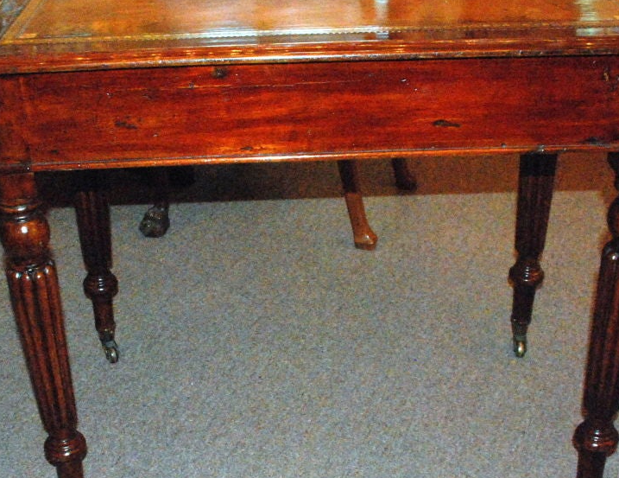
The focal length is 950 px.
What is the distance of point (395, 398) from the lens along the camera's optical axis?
1.89m

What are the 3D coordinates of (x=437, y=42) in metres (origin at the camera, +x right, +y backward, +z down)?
(0.16, -1.18, -0.24)

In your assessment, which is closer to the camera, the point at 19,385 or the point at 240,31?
the point at 240,31

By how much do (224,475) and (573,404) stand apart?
689 millimetres

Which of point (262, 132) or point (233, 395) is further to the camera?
point (233, 395)

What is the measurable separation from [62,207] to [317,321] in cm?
96

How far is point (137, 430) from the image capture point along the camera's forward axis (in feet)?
5.98

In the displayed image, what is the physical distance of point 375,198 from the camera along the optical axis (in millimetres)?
2696

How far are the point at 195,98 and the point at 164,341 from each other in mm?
982

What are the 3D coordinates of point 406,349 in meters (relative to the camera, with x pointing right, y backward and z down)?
(0.21, -2.03, 0.24)

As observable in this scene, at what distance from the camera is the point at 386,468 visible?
1.71m

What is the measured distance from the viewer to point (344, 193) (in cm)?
243

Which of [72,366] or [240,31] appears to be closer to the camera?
[240,31]

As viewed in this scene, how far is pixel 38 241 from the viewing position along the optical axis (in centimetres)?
131

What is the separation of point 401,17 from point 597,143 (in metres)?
0.31

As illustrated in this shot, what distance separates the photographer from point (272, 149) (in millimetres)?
1251

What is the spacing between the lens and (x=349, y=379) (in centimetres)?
195

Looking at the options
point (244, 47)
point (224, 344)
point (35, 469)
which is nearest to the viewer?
point (244, 47)

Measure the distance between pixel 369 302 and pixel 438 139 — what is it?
99 cm

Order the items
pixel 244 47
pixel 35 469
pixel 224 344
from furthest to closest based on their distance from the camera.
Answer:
pixel 224 344 → pixel 35 469 → pixel 244 47

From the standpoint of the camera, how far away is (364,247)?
2.42 metres

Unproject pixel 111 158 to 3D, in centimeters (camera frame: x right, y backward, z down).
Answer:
(-26, -125, -11)

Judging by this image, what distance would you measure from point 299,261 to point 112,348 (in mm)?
562
